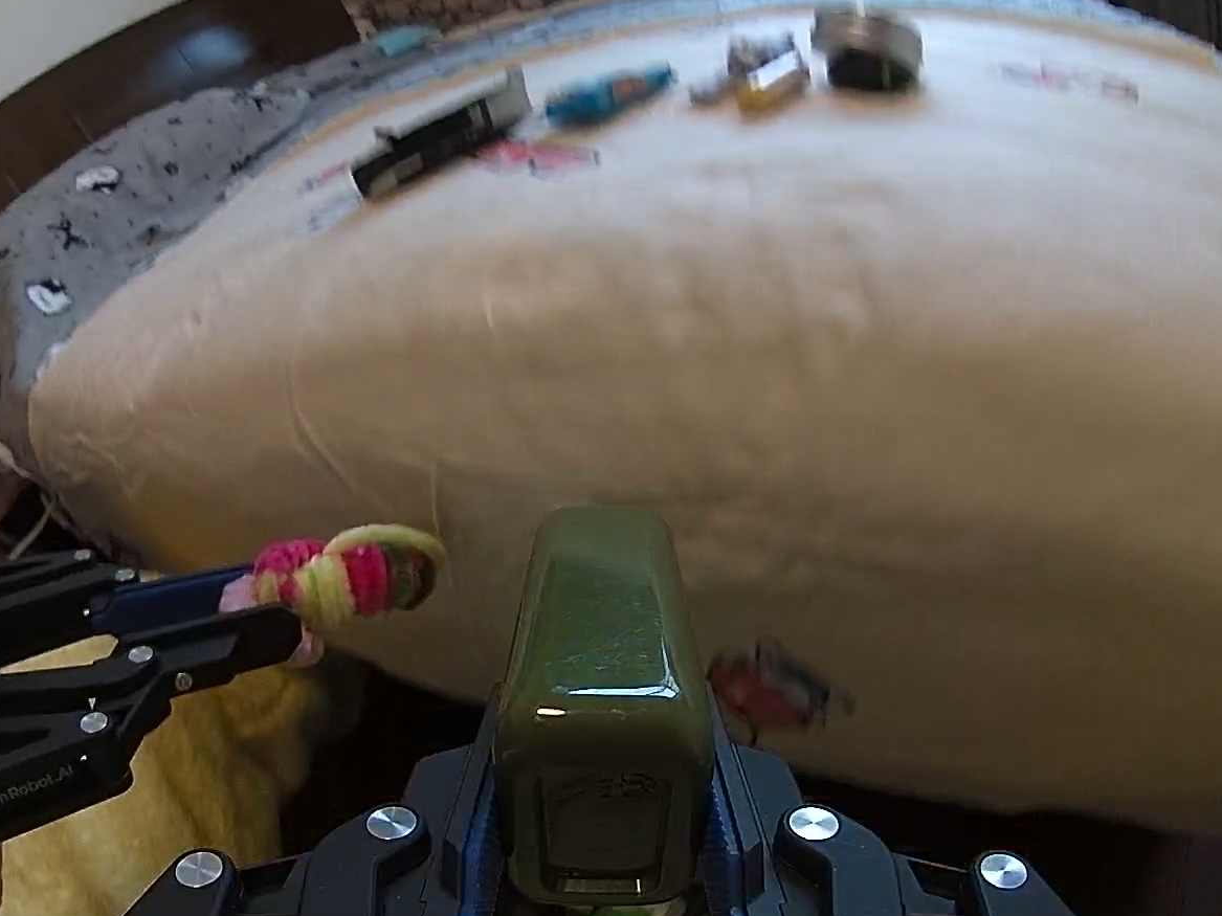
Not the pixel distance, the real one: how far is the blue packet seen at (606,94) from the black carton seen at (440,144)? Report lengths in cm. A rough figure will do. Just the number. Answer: 10
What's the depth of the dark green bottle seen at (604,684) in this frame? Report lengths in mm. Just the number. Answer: 88
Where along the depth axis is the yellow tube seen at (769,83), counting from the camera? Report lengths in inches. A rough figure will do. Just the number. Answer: 10
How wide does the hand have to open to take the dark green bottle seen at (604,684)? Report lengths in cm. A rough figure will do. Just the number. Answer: 3
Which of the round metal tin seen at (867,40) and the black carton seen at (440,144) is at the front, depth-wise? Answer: round metal tin
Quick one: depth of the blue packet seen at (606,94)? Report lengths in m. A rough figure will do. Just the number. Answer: 0.31
